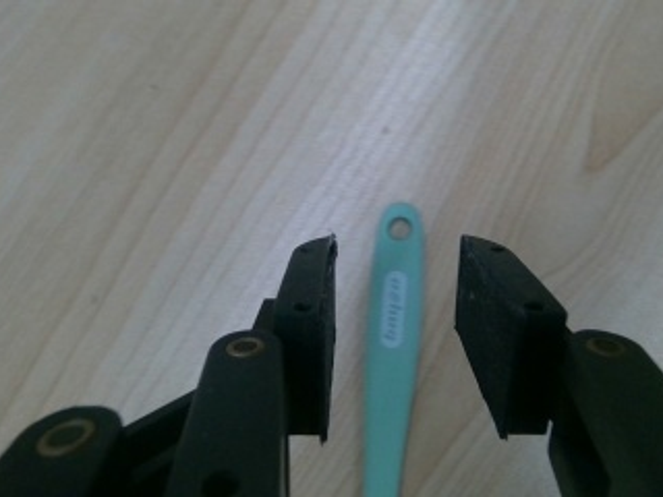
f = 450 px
[request] Measure how far the slim teal handle at pixel (392,351) and the wooden worktop at pixel (117,133) are from each other. Report lengths in mm. Answer in a sentence.
[reply] It comes to 127 mm.
[request] How far is the wooden worktop at pixel (117,133) from me, looking through this camera in mm? Tell me briefly.
[reply] Roughly 169 mm.
[request] Is the spot at (305,282) nearer the camera than the slim teal handle at pixel (392,351), or is it the reverse? Answer in a sentence.
[reply] That would be the spot at (305,282).
[request] is the spot at (324,187) closer than 70 mm to the camera
Yes or no?
[reply] No
[request] Give me the depth of the spot at (114,377). Report lengths in mm. Tell me briefly.
[reply] Maybe 168 mm.
